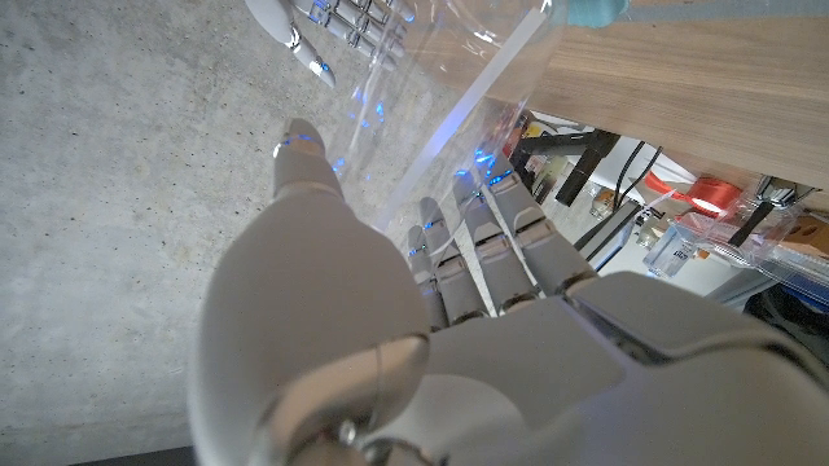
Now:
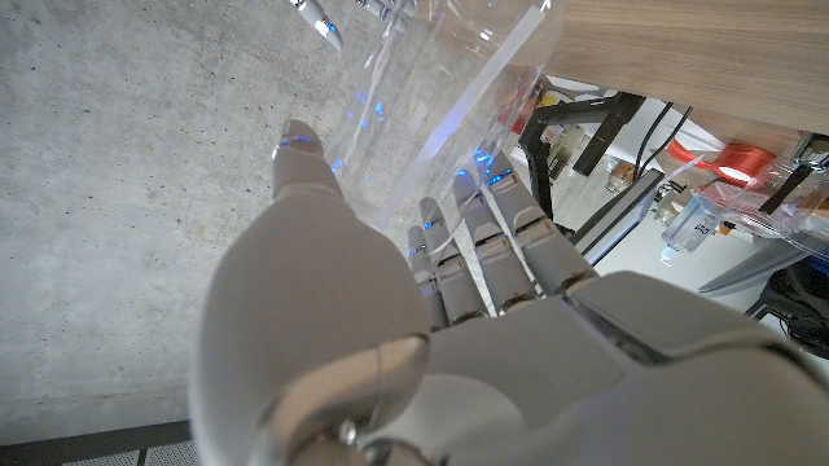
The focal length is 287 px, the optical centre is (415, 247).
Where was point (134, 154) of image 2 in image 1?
[120, 177]
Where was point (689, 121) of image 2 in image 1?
[663, 155]
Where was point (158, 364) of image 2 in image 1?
[134, 390]
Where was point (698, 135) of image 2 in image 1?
[672, 168]
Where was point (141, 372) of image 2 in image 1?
[115, 399]
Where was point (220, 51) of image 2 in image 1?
[214, 78]
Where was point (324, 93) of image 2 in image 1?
[316, 120]
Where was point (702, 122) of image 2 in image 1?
[674, 157]
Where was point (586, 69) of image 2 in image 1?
[565, 107]
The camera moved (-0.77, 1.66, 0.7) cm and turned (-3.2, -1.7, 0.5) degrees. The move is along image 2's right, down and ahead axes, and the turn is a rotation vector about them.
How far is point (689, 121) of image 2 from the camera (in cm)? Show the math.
Same point in image 1: (663, 155)
Lens distortion: small, but non-square pixels can throw off triangulation
Depth ≈ 61.2 cm
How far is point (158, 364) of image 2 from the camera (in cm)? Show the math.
Same point in image 1: (134, 390)
Lens distortion: small, but non-square pixels can throw off triangulation
Depth ≈ 94.9 cm
